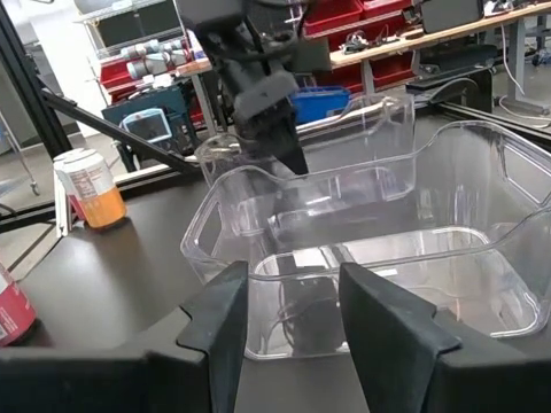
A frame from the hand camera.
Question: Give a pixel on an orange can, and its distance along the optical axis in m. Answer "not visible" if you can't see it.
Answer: x=92, y=189, 0.57m

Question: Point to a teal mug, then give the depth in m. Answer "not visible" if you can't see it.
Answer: not visible

